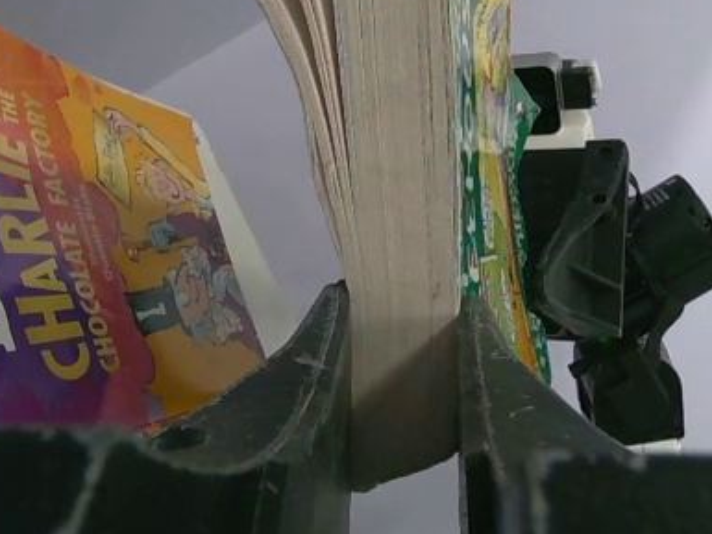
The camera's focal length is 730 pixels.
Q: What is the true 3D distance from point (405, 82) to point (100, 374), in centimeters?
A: 14.3 centimeters.
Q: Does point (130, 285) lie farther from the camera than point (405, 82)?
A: Yes.
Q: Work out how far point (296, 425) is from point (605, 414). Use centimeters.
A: 39.6 centimeters.
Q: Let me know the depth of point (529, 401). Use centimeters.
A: 8.8 centimeters.
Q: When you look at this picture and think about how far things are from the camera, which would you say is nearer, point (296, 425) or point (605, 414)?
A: Point (296, 425).
